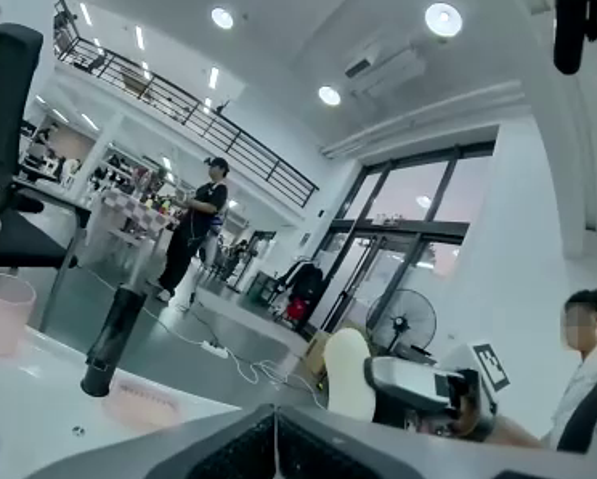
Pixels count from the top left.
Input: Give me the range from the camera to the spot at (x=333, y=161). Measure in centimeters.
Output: 648.1
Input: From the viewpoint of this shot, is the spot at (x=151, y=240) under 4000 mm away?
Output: yes
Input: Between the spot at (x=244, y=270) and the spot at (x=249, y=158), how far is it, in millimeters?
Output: 2610
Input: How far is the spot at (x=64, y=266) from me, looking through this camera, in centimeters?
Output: 67.4
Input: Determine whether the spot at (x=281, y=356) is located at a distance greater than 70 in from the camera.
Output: yes
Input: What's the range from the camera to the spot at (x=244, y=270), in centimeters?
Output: 521.5
